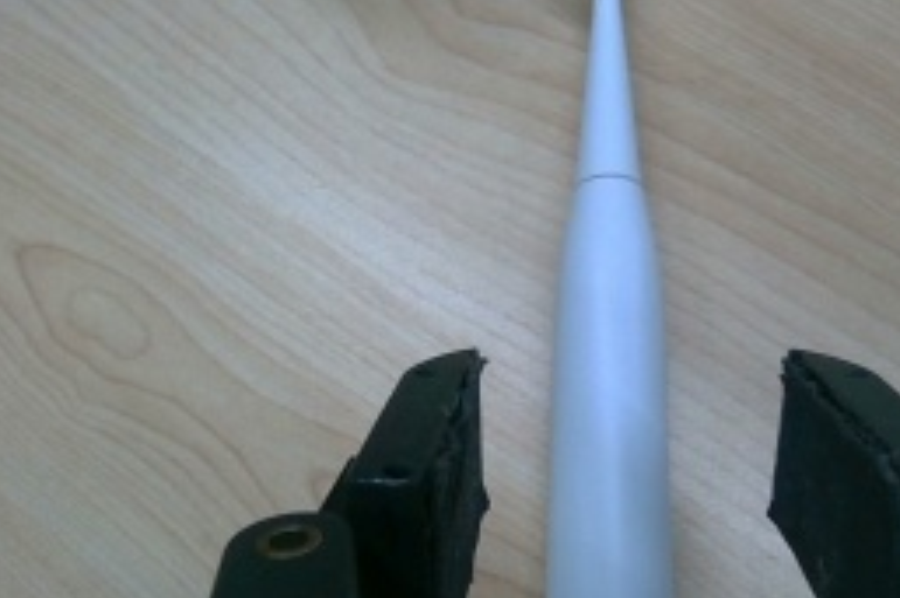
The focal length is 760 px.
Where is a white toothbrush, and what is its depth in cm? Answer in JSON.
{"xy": [607, 466], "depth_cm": 15.4}
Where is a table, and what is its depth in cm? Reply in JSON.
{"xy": [85, 204], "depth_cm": 19.2}
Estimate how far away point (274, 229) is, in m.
0.19
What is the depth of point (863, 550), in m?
0.08
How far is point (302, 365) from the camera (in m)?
0.18
